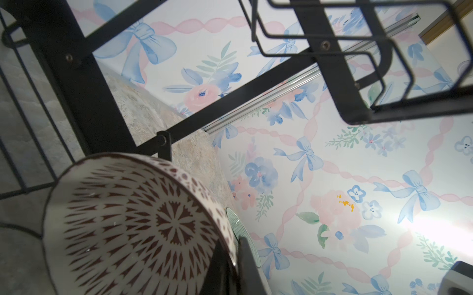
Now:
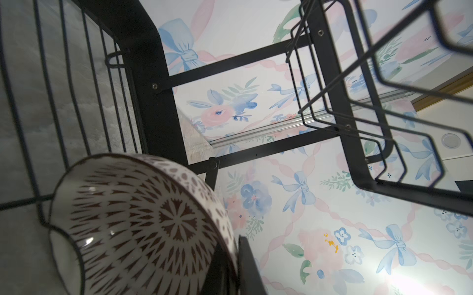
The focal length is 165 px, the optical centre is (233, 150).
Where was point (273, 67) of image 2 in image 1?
[246, 24]
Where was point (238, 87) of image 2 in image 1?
[214, 59]
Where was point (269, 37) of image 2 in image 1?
out of view
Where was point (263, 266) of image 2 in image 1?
[281, 238]
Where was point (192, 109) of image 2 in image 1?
[171, 95]
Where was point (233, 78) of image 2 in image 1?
[204, 49]
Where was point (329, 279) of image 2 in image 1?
[349, 238]
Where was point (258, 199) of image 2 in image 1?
[264, 175]
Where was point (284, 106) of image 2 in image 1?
hidden
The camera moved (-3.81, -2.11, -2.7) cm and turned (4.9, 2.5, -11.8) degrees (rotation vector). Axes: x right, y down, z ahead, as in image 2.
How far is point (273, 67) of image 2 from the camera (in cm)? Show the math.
In image 1: (246, 24)
Lens distortion: small, but non-square pixels can throw off triangulation
Estimated depth ≈ 40.1 cm
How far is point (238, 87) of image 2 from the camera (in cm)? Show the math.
In image 1: (214, 59)
Lens distortion: small, but non-square pixels can throw off triangulation
Estimated depth ≈ 43.6 cm
